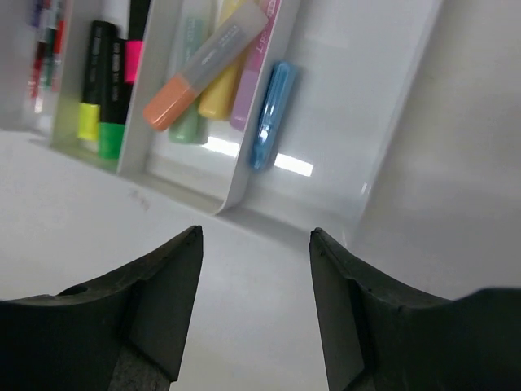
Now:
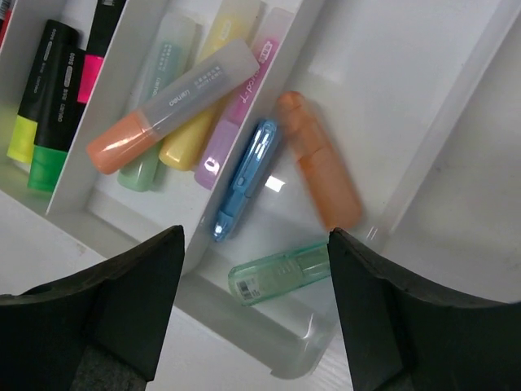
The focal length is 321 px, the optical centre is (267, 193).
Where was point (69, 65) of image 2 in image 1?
[115, 53]
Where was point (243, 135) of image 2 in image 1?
[263, 80]
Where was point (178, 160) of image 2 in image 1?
[214, 112]
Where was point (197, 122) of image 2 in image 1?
[225, 77]
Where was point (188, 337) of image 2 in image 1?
[243, 261]
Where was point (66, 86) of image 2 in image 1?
[115, 71]
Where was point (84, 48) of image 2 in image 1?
[124, 37]
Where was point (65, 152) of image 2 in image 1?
[122, 124]
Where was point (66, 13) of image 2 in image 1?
[105, 13]
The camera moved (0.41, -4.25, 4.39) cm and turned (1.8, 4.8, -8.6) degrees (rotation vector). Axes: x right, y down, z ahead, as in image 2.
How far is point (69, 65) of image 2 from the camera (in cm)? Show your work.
Match in image 1: (115, 53)
Lens distortion: small
Without the rotation = (115, 53) rotated by (-1.8, -4.8, 8.6) degrees = (106, 36)
Parallax in x = 106 - 69 = 37 px
Pixels from centre = 106 - 267 = -161 px
Depth = (focal length * move right - pixels from centre * move ahead) / parallax = (321 * 0.41 - (-161) * 4.39) / 37 = (131.61 - (-706.79)) / 37 = 838.4 / 37 = 22.7 cm
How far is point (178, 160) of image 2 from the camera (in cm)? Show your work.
Match in image 1: (214, 112)
Lens distortion: small
Without the rotation = (214, 112) rotated by (-1.8, -4.8, 8.6) degrees = (199, 112)
Parallax in y = 112 - 160 = -48 px
Pixels from centre = 112 - 193 = -81 px
Depth = (focal length * move down - pixels from centre * move ahead) / parallax = (321 * (-4.25) - (-81) * 4.39) / (-48) = (-1364.25 - (-355.59)) / (-48) = -1008.66 / (-48) = 21.0 cm
